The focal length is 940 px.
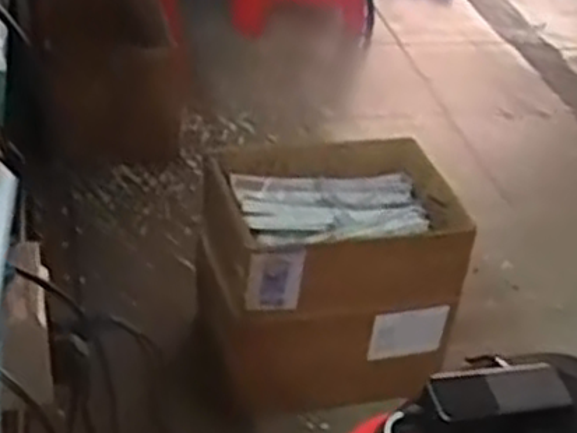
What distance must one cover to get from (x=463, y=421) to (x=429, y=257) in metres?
0.494

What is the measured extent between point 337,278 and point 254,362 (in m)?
0.196

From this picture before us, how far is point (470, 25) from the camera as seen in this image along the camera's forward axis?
110.99 inches

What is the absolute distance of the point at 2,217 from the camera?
0.662 feet

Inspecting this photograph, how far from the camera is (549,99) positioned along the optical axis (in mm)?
2536

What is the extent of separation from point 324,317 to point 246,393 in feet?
0.603

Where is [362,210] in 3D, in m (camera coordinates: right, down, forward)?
(0.116, -0.009, 1.474)

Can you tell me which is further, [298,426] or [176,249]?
[176,249]

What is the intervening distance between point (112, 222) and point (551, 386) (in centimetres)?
115.3

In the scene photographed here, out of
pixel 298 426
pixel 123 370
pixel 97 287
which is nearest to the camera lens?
pixel 123 370

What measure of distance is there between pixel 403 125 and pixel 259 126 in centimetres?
35.4

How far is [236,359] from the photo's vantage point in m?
1.397

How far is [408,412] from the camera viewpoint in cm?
83.8

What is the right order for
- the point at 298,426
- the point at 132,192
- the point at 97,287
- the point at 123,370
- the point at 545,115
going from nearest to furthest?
the point at 123,370 < the point at 298,426 < the point at 97,287 < the point at 132,192 < the point at 545,115

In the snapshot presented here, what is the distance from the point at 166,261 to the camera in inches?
70.12

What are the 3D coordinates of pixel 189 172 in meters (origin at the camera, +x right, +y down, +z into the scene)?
(-0.203, -0.089, 1.961)

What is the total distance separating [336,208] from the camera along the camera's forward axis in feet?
4.799

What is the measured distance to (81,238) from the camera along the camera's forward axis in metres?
1.777

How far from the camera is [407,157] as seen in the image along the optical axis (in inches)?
59.11

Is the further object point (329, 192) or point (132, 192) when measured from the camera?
point (132, 192)

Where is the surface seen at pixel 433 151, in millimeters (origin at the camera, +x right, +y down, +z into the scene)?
(339, -150, 2196)

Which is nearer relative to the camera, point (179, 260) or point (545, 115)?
point (179, 260)

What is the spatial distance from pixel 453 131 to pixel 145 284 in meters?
0.857
